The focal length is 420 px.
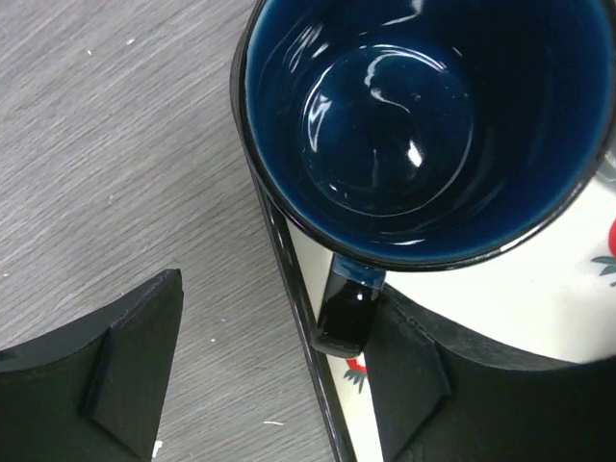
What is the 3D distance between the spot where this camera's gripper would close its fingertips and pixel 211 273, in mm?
60

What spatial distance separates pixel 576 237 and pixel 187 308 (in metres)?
0.178

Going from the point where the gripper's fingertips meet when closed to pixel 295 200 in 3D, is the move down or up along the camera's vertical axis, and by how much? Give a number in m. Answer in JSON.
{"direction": "up", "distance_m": 0.027}

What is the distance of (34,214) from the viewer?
20.1 centimetres

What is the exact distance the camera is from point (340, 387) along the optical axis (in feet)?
0.632

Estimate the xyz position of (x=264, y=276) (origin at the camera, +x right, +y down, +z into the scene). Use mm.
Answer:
(-21, 22, 198)

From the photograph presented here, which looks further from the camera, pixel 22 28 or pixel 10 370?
pixel 22 28

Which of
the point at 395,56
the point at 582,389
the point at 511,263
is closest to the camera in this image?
the point at 582,389

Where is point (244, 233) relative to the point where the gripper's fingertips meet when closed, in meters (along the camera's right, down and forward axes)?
(-0.015, -0.018, 0.048)

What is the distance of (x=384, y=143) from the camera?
6.71 inches

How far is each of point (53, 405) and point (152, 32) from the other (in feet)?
0.593

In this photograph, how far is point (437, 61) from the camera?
149 millimetres

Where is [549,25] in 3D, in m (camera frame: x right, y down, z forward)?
(0.061, -0.052, 0.110)

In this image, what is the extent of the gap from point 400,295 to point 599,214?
0.386 feet

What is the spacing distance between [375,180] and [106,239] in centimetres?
13.4

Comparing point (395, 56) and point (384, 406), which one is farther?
point (395, 56)

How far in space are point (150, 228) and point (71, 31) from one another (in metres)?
0.103

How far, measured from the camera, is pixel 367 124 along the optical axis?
0.168 m

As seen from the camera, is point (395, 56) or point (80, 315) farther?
point (80, 315)

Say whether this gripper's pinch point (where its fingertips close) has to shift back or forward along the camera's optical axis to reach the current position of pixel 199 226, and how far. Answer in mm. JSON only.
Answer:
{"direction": "forward", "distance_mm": 49}

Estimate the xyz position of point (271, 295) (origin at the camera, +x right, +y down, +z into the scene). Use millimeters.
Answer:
(-18, 31, 198)

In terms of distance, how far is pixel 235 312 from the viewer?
20.0 cm

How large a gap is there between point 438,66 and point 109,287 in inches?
7.00

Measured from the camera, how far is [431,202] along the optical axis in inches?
6.57

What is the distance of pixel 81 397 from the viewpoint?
71 mm

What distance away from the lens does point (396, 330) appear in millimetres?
104

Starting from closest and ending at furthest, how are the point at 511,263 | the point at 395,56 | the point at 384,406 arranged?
the point at 384,406 → the point at 395,56 → the point at 511,263
